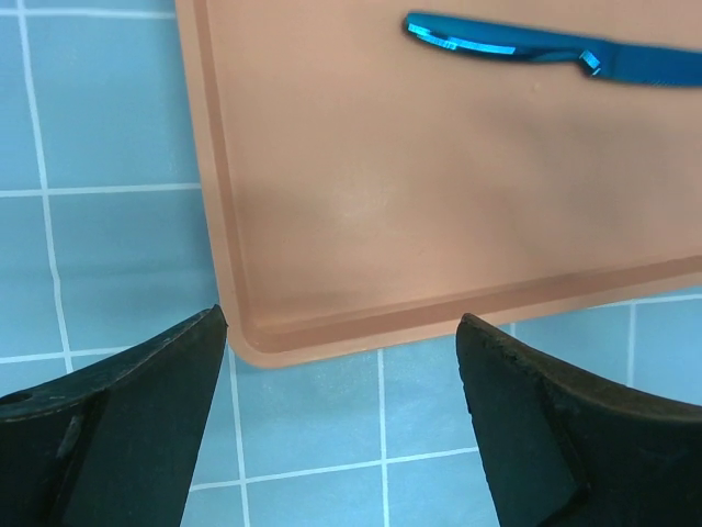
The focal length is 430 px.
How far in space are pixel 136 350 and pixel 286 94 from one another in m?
0.146

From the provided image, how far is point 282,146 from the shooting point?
0.207m

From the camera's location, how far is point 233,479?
23.8 cm

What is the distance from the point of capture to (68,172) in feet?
0.676

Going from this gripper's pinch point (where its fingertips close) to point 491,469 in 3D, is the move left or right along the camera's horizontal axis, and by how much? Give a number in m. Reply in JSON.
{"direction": "right", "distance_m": 0.041}

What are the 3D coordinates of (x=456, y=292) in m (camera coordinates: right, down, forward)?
(0.060, 0.014, 0.229)

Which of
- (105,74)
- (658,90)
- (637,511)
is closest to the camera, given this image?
(637,511)

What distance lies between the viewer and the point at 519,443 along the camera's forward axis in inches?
3.78

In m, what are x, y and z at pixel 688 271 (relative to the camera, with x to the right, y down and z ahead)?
(0.201, 0.003, 0.247)

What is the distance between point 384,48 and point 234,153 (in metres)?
0.090

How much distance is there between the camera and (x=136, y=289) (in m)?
0.217

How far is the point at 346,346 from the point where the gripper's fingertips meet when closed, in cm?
6.1

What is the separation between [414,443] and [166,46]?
0.821ft

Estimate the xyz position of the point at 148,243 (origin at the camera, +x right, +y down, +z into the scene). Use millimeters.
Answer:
(-98, -12, 216)

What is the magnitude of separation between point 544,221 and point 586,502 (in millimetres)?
186

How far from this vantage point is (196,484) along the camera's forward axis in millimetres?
235

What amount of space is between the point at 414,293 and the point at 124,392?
16.3 cm

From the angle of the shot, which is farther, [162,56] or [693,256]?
[693,256]

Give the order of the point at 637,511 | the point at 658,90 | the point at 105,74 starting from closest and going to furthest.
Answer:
1. the point at 637,511
2. the point at 105,74
3. the point at 658,90

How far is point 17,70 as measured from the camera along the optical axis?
0.198 metres

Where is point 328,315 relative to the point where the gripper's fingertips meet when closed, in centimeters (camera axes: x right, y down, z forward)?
(-0.6, 0.6, 7.1)

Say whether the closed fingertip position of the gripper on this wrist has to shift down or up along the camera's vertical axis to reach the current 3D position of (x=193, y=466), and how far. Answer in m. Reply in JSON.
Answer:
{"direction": "down", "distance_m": 0.039}

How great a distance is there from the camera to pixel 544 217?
0.231m

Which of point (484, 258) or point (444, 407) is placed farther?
point (444, 407)

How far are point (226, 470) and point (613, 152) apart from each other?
0.276 metres

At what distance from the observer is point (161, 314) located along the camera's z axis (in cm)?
22.1

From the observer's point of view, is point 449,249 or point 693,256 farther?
point 693,256
